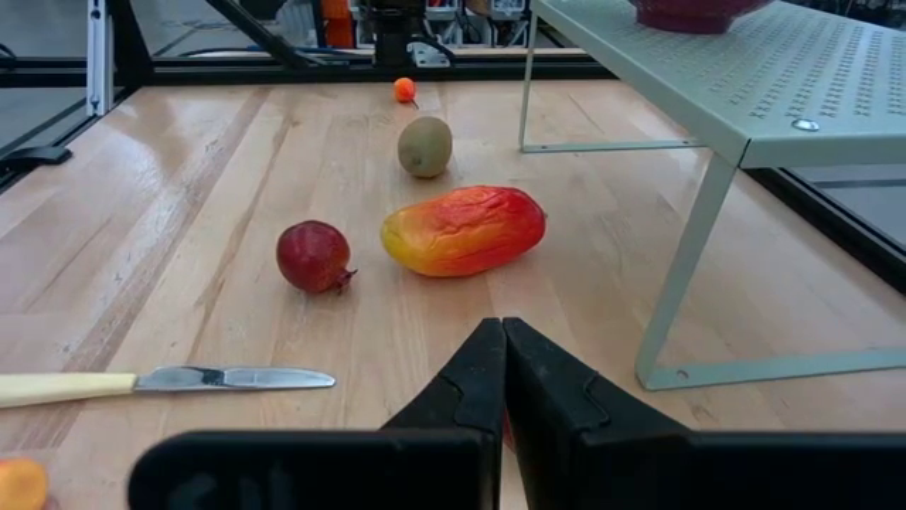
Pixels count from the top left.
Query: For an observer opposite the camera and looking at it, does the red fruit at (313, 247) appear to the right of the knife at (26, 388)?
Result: no
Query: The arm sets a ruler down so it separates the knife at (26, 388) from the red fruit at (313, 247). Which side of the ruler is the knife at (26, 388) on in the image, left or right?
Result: left
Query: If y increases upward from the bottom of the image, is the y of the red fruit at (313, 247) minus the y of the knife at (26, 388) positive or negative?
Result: positive
